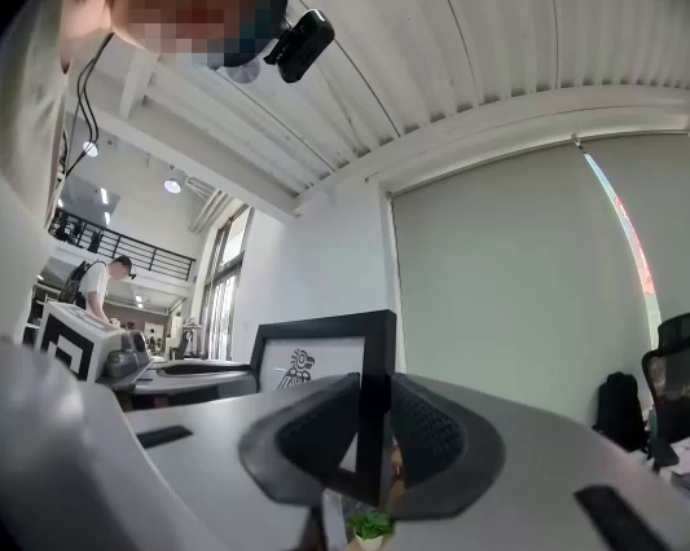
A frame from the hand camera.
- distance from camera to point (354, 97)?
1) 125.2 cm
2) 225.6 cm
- 1) 125.2 cm
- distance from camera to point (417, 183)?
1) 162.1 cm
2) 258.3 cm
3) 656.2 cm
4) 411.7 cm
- 1) 162.1 cm
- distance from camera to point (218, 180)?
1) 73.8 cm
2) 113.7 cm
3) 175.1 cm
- 3) 175.1 cm
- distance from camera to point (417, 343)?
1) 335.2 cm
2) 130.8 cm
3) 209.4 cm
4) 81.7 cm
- 2) 130.8 cm
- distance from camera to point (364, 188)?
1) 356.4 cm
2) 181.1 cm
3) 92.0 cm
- 2) 181.1 cm
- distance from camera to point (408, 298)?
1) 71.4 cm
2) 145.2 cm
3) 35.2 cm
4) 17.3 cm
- 2) 145.2 cm
